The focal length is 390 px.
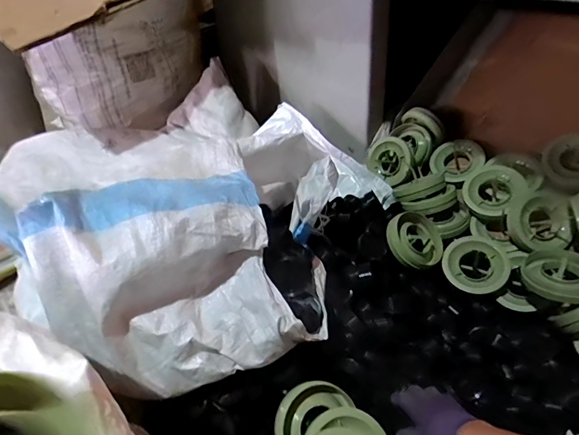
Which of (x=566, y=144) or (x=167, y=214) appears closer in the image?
(x=167, y=214)

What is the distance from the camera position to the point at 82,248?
57.4 cm

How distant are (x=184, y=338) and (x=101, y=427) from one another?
0.222m

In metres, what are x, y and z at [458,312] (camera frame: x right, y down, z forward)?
(0.354, 0.199, 0.814)

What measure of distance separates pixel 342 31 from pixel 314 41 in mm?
124

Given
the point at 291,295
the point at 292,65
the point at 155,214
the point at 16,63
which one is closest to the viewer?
the point at 155,214

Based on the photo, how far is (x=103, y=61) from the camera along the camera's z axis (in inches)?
44.67

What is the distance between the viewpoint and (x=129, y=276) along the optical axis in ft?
1.901

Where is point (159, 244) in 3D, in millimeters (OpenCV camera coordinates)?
(-200, 41, 597)

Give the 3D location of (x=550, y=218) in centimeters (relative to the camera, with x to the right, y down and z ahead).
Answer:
(55.7, 0.3, 82.7)

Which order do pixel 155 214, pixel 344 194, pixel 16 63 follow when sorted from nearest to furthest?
1. pixel 155 214
2. pixel 344 194
3. pixel 16 63

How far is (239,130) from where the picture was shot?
1181 mm

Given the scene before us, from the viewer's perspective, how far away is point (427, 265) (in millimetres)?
835

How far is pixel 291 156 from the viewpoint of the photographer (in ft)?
2.795

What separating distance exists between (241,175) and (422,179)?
0.493 m

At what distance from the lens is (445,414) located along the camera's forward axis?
528 millimetres

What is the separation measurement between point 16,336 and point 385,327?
0.542 meters

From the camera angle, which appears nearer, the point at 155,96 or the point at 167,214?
the point at 167,214

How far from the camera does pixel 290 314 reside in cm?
60.8

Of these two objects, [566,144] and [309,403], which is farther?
[566,144]

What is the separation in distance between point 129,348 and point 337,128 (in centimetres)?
87.1

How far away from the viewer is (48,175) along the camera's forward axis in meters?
1.060

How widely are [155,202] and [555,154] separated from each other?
2.874 ft
